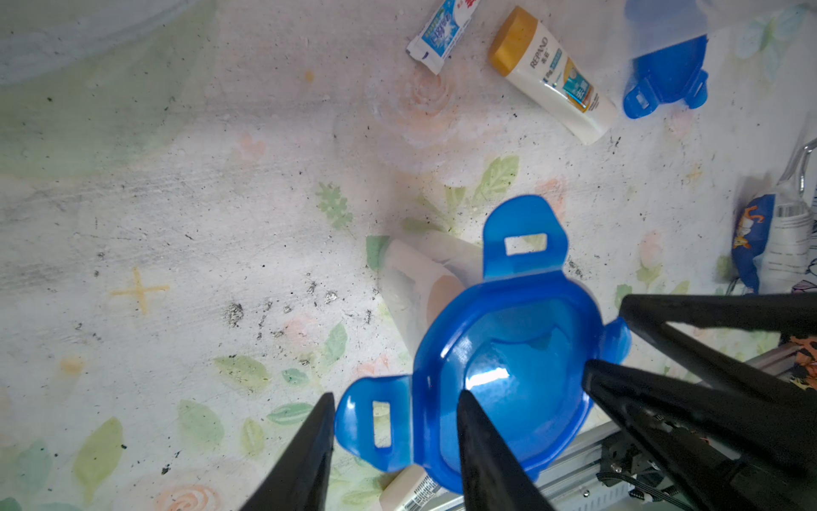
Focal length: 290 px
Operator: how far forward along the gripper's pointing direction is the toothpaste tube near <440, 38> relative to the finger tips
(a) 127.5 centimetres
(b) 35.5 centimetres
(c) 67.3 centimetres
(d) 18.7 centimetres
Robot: d
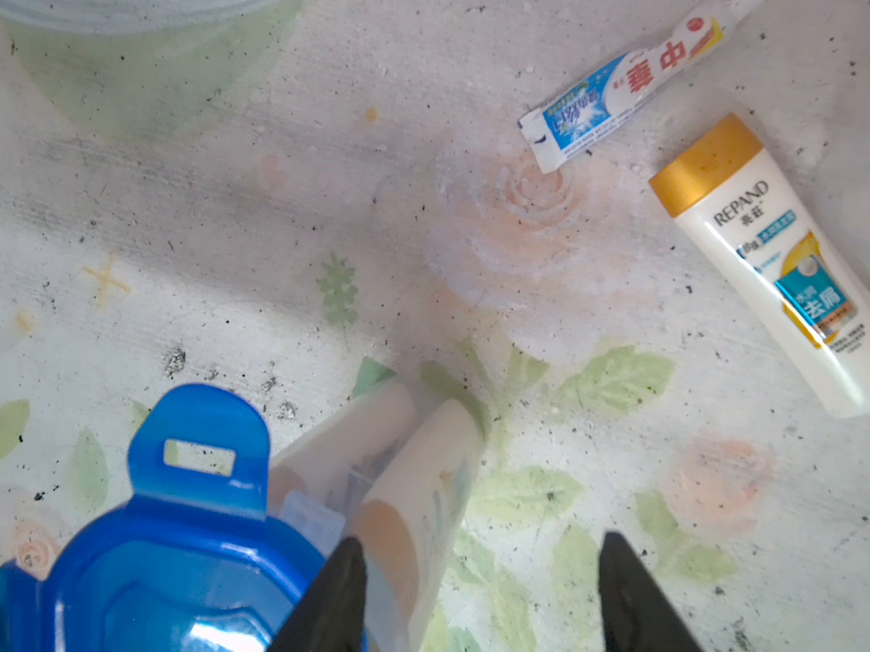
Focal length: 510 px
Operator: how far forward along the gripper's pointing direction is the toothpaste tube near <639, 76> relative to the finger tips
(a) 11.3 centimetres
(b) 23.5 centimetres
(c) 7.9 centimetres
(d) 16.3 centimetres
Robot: d
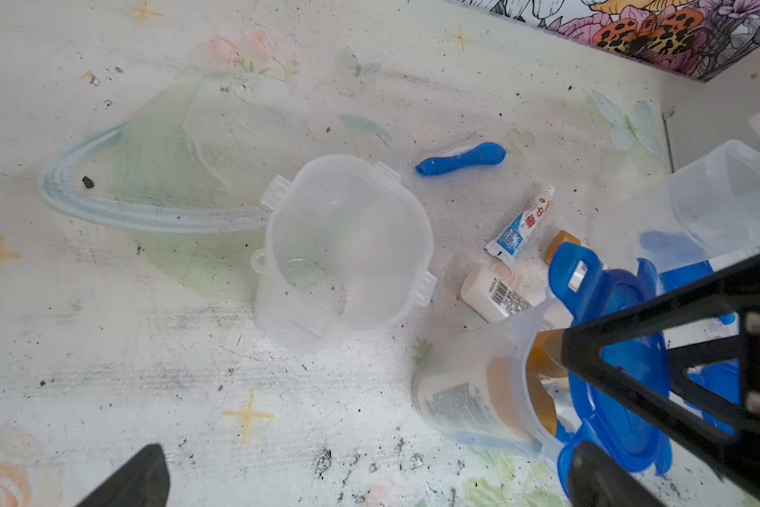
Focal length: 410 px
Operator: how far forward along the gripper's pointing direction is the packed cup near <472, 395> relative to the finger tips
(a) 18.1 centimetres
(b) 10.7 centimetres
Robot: b
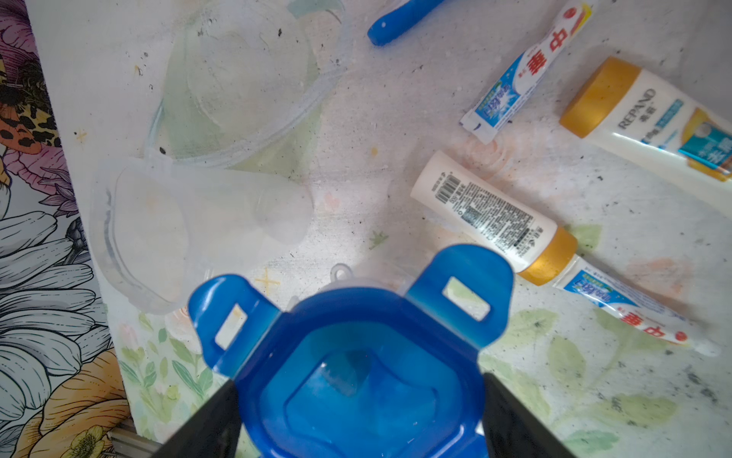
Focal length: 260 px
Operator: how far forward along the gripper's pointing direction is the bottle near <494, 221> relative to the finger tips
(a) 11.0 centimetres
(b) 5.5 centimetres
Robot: a
